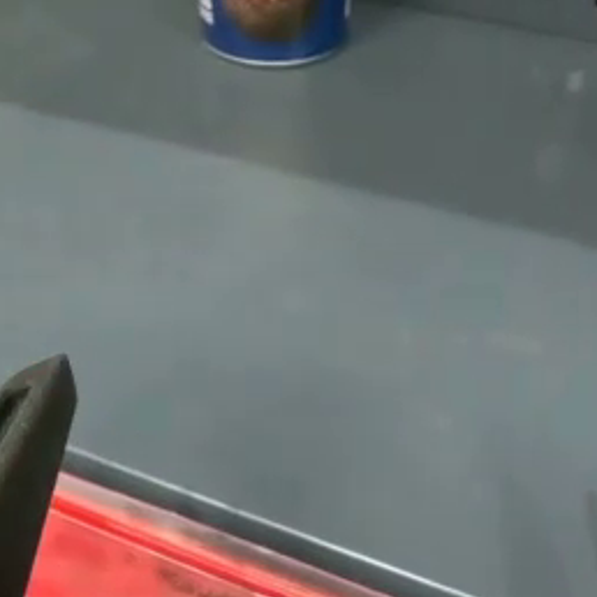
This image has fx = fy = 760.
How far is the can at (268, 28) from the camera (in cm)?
29.6
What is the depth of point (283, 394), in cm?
18.6
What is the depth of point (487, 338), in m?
0.20
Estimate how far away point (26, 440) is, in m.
0.10
